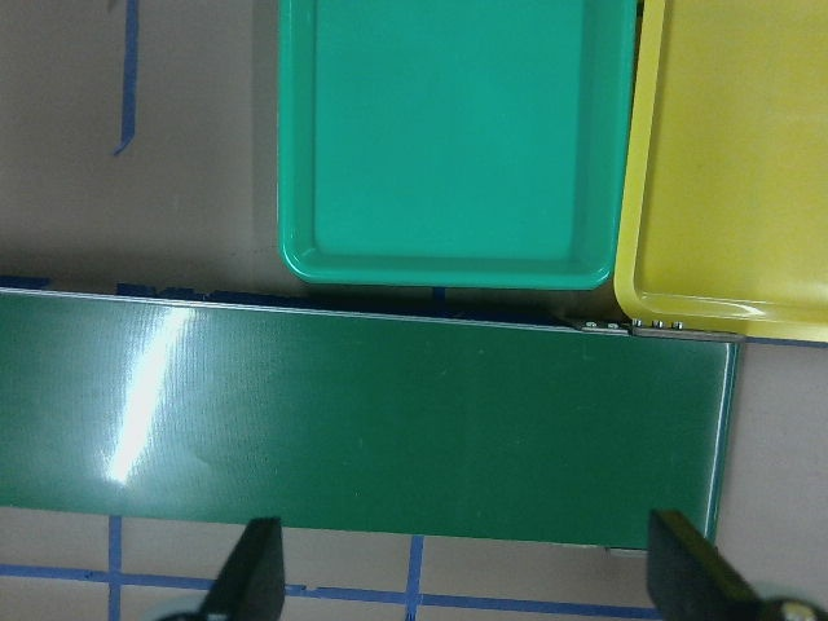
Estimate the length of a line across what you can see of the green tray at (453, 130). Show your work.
Physical size ≈ 24.9 cm
Edge pixels: (280, 141), (625, 145)
Apparent size = sqrt((625 - 280)^2 + (145 - 141)^2) = 345 px
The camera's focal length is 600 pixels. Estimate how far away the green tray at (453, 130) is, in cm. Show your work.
Distance from the camera = focal length * physical size / apparent size = 600 * 24.9 / 345 = 43.3 cm
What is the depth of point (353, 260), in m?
0.458
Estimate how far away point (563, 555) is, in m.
0.496
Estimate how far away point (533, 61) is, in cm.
44.9
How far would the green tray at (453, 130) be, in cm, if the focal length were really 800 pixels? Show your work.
Distance from the camera = focal length * physical size / apparent size = 800 * 24.9 / 345 = 57.7 cm
